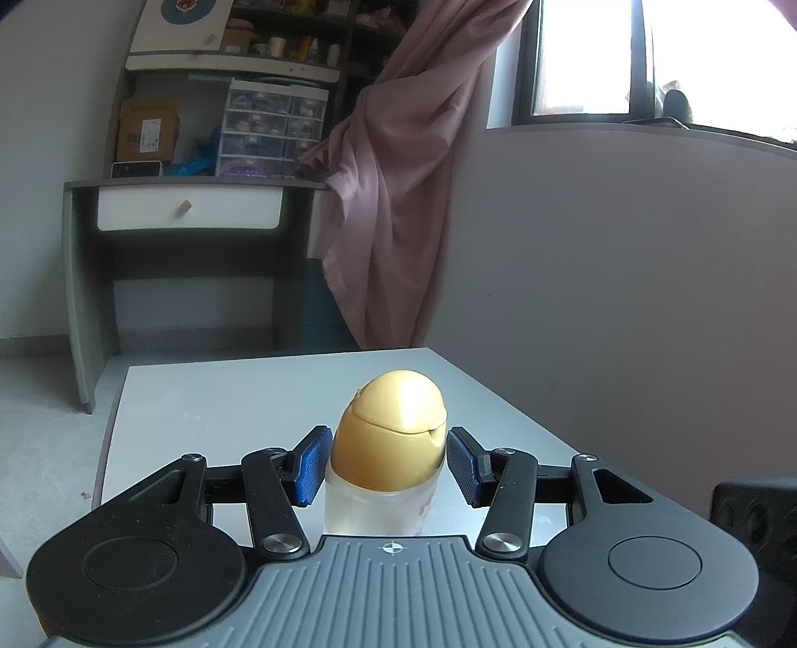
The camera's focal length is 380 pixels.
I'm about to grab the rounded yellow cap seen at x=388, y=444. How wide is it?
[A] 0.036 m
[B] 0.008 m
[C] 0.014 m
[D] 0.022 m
A
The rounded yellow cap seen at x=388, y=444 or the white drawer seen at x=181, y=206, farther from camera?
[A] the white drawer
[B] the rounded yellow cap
A
